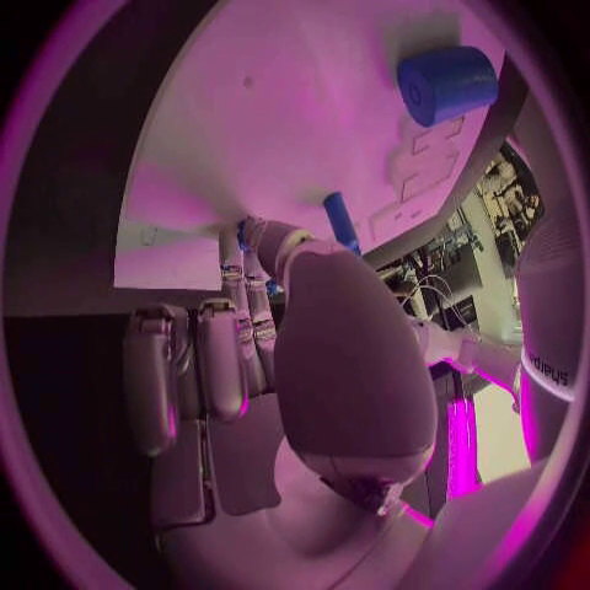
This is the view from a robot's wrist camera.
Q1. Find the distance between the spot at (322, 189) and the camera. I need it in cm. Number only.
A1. 13.2

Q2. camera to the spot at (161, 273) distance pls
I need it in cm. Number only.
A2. 14.2

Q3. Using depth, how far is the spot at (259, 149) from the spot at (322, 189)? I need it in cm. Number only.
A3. 6.7

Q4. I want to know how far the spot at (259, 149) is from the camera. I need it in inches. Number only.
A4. 3.2

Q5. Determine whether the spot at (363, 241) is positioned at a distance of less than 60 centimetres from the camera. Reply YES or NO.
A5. YES.

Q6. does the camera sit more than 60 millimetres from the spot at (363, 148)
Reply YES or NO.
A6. YES.

